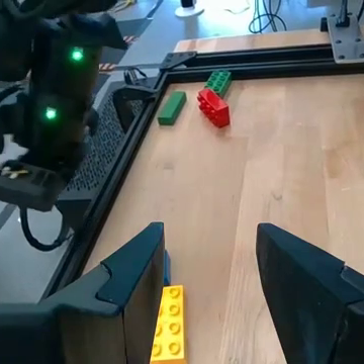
Query: Is the yellow block at (169,324) located at the right of the gripper, in this picture?
(A) No
(B) Yes
Result: (A)
Query: Give me the depth of the yellow block at (169,324).
(A) 75.2 cm
(B) 28.0 cm
(C) 123.2 cm
(D) 45.9 cm
Result: (B)
Query: how far up or down should you move the gripper, in its own frame, to line up on the yellow block at (169,324)?
(A) down: 15.2 cm
(B) up: 15.2 cm
Result: (A)
